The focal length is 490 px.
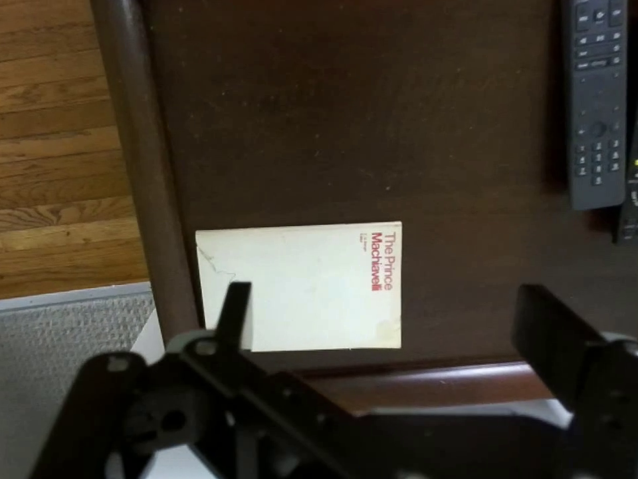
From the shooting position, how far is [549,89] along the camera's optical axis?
1.376 feet

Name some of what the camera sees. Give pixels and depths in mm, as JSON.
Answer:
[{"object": "book", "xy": [305, 289], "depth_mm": 467}]

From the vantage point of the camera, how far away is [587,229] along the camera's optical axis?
46.2 centimetres

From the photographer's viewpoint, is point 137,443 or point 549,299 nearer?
point 137,443

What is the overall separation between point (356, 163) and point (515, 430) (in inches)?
13.92

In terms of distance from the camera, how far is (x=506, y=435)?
3.63 inches

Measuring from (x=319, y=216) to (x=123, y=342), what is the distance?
981 millimetres

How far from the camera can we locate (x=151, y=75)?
1.296ft

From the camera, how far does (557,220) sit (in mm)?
458

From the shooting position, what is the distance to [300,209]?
44.3 centimetres

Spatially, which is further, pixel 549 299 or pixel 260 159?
pixel 260 159

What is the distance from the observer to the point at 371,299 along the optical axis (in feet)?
1.55

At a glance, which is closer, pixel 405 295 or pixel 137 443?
pixel 137 443

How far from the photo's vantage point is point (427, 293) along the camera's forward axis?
477mm

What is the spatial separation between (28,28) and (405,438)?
1.19m

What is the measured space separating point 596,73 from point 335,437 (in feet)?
1.36

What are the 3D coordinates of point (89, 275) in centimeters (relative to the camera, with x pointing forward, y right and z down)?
(118.0, -57.1, 9.0)

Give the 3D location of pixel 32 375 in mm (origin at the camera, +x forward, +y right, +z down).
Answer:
(1249, -759, 361)
